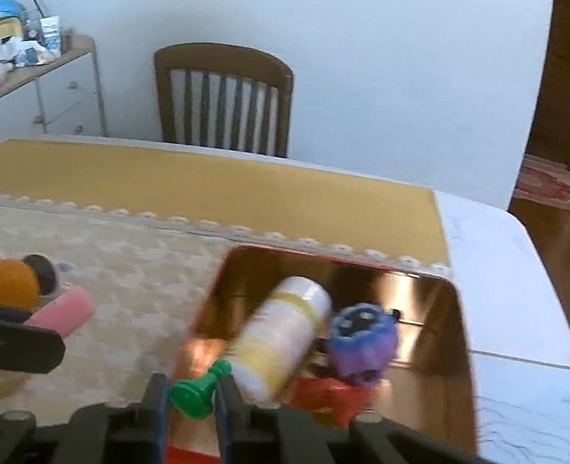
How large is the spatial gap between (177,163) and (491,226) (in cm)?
41.2

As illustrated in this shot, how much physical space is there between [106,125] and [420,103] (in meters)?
0.94

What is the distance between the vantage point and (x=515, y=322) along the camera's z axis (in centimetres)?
40.2

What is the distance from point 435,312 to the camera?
350 millimetres

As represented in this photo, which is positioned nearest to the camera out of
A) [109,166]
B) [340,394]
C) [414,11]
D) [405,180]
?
[340,394]

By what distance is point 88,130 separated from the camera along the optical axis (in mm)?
1263

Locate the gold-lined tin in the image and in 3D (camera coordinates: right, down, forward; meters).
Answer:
[462,344], at (0.124, 0.073, 0.295)

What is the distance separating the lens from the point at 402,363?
1.147ft

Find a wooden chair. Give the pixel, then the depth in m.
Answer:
(223, 102), 1.237 m

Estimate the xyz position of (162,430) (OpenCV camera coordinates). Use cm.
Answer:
(-2.5, 4.3, 9.0)

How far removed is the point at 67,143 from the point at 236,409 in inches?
26.00

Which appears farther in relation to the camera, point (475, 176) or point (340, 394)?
point (475, 176)

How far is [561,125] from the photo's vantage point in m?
2.54

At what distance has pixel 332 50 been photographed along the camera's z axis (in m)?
1.16

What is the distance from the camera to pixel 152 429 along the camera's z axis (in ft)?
0.29

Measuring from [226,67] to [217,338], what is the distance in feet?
3.16

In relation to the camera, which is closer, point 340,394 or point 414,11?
point 340,394

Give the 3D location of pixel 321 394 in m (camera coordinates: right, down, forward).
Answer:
(0.026, 0.103, 0.285)

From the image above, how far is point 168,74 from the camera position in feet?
4.02
